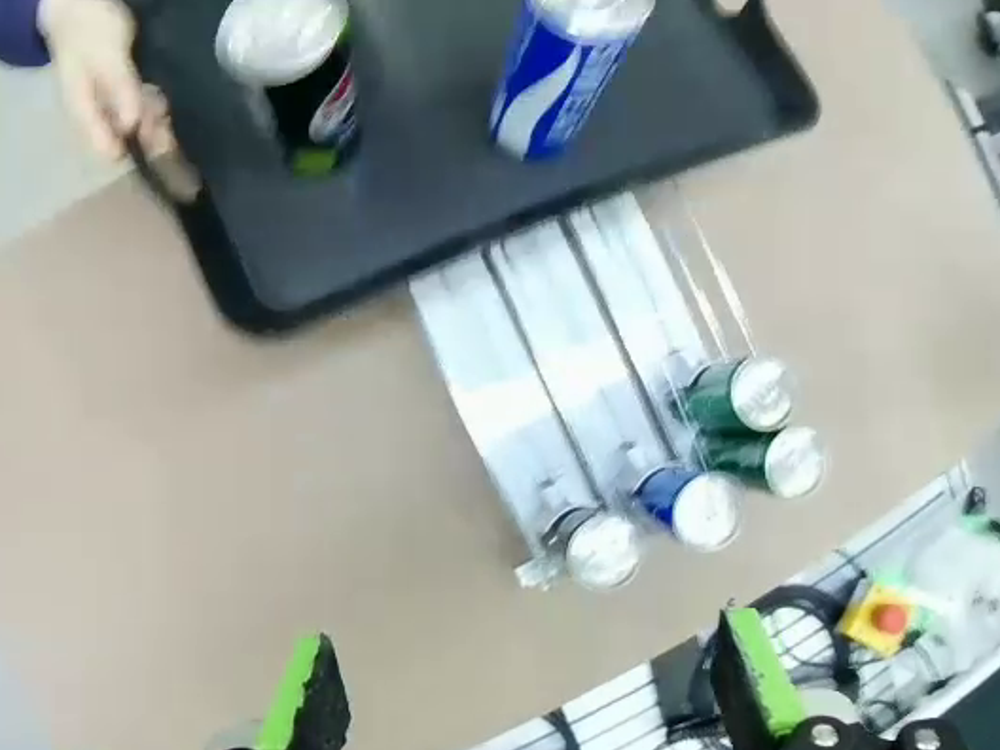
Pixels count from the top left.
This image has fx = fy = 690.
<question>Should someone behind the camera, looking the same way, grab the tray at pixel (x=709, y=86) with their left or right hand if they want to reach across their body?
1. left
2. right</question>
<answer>1</answer>
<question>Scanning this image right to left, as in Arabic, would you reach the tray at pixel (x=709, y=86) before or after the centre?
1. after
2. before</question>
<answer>2</answer>
